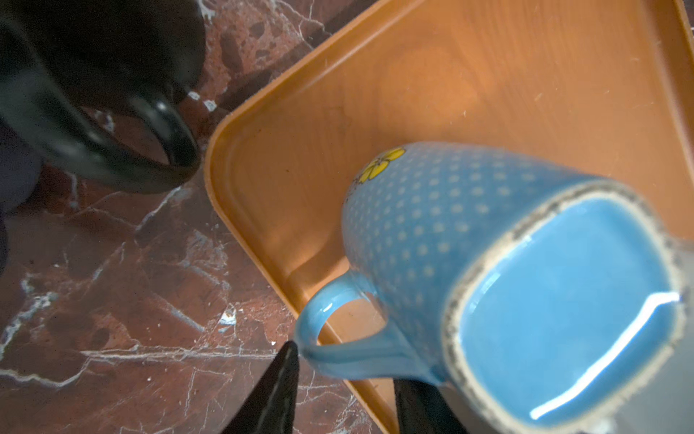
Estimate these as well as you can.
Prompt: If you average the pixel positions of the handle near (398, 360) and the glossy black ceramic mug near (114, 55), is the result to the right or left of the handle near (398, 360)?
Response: left

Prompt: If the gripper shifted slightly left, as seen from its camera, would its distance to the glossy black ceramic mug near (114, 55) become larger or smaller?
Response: smaller

